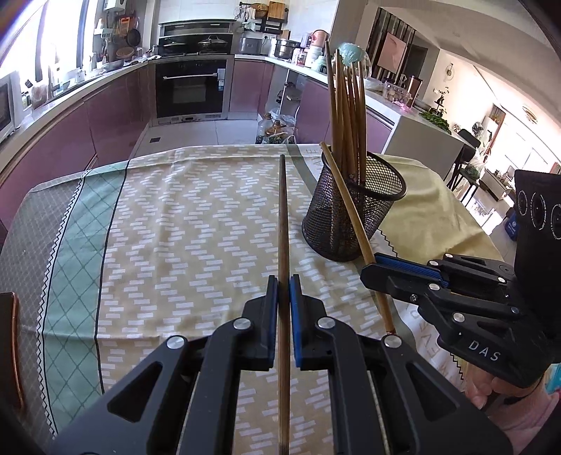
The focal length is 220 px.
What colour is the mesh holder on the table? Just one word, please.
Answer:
Black
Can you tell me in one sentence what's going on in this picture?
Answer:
A black gripper is held over a table with a patterned top, where long wooden sticks stand in a black mesh holder, with a kitchen in the background.
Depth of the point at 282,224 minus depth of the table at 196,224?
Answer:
-0.07 m
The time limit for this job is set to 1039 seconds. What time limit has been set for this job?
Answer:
The time limit is 1039 seconds.
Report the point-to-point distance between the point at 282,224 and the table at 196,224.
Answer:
0.12 m
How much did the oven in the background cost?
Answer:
I can't tell the oven's price from a photo.
